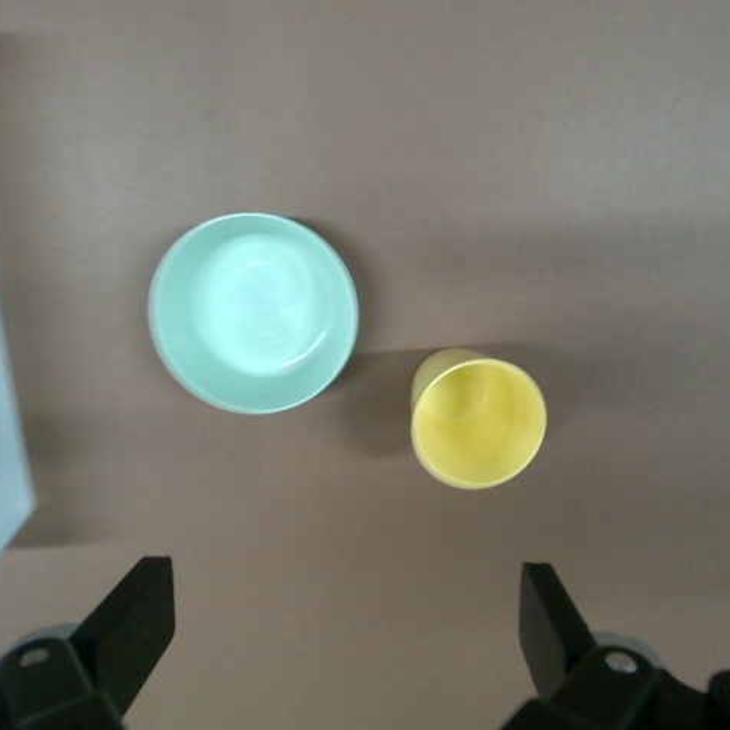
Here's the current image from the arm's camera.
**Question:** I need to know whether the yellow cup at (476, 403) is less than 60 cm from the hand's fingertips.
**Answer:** yep

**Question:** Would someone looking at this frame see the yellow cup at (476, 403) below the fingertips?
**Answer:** nope

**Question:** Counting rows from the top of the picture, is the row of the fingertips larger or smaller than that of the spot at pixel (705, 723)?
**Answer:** smaller

